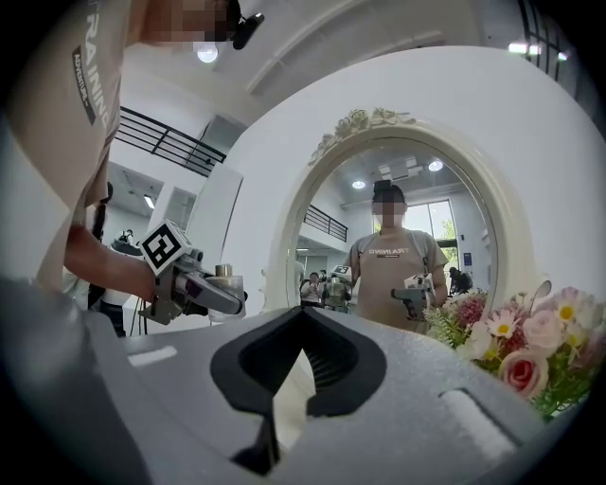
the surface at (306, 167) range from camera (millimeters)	404
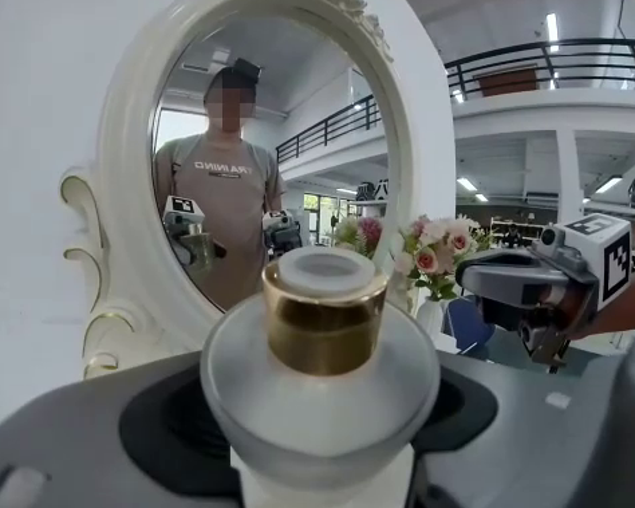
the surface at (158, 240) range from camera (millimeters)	163
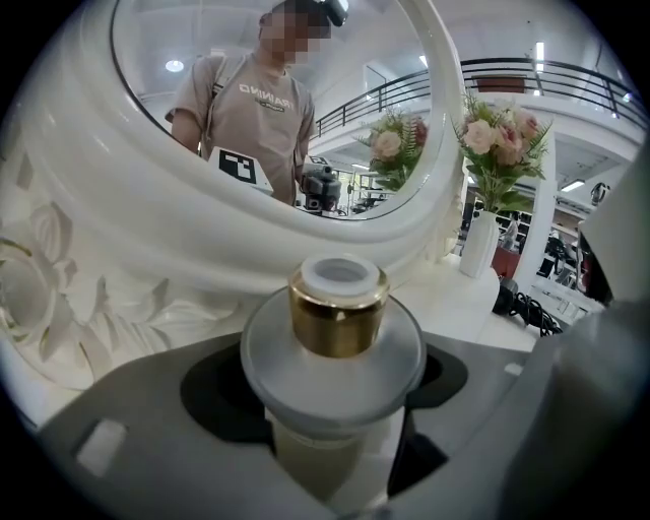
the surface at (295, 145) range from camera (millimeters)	438
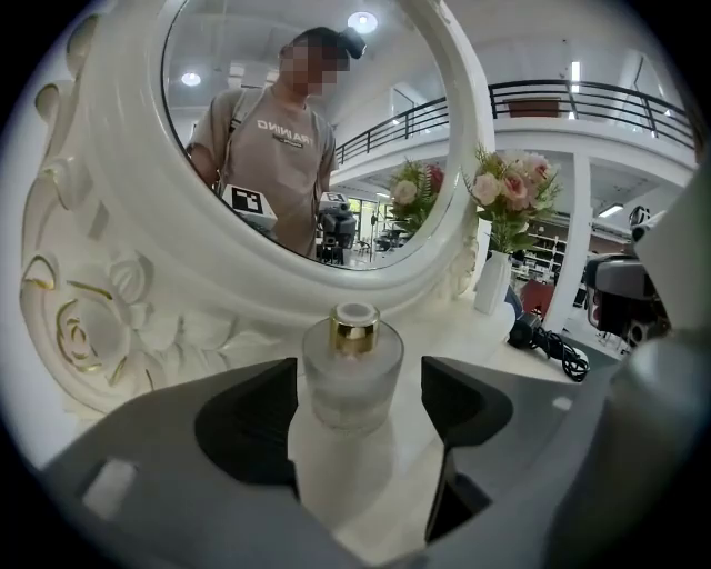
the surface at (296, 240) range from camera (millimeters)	507
